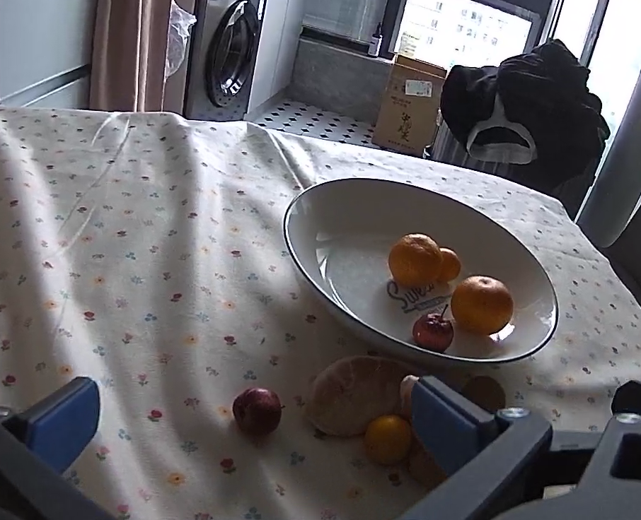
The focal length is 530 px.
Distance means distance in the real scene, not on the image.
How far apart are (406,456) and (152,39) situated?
1.26 m

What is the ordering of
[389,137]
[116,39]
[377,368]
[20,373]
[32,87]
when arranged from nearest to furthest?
[20,373]
[377,368]
[32,87]
[116,39]
[389,137]

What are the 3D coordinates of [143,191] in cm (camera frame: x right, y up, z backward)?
(-14.4, 5.6, -40.9)

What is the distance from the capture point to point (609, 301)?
1.476ft

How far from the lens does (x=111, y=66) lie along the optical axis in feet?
3.72

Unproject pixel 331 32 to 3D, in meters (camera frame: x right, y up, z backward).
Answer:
(0.086, 1.269, -2.756)

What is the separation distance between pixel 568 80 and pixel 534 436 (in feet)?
4.29

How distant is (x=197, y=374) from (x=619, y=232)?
1332 mm

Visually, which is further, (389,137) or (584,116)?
(389,137)

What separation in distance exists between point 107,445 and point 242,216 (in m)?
0.23

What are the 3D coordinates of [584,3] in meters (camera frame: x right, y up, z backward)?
(1.139, 1.053, -1.811)

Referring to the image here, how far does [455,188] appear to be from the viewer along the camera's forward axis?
0.56 meters

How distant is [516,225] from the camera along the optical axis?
1.714ft

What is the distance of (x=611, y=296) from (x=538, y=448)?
45.0 cm

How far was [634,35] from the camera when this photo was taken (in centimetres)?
136.7

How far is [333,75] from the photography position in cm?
275.6

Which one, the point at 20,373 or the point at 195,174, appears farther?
the point at 195,174

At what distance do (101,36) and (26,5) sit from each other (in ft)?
0.86

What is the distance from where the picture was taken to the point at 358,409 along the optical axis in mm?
268

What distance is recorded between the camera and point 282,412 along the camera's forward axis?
26.9 cm

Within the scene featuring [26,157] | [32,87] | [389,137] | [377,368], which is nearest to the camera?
[377,368]

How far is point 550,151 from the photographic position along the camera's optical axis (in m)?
1.18
